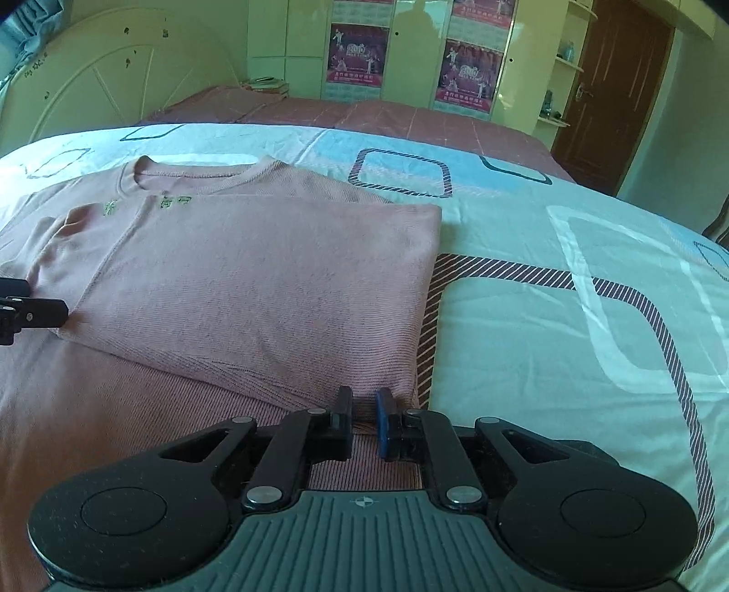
* **the surface at (636, 292) depth (from camera) (millimeters):** 249
* **the bed sheet at (547, 273) vs the sweater at (251, 273) nearer camera:** sweater
* **the surface at (410, 75) vs the surface at (469, 308) farther:** surface at (410, 75)
* **less depth (the surface at (108, 415) vs the surface at (448, 127)):** surface at (108, 415)
